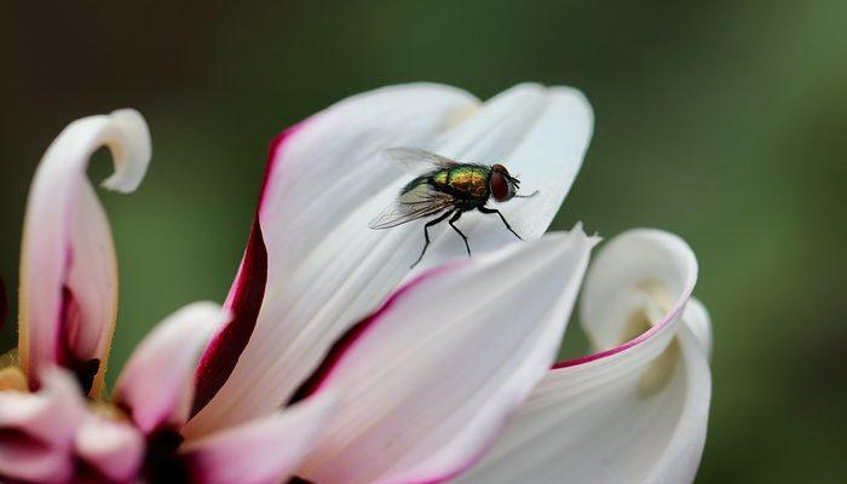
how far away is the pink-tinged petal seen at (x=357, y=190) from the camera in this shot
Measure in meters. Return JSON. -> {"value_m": 0.13}
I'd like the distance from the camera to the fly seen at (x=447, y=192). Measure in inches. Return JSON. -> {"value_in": 5}
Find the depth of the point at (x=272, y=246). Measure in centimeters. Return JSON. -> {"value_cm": 12}
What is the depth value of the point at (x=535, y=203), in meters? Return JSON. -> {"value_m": 0.13}
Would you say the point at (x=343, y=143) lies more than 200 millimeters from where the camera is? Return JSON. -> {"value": false}
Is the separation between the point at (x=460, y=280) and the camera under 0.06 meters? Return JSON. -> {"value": false}
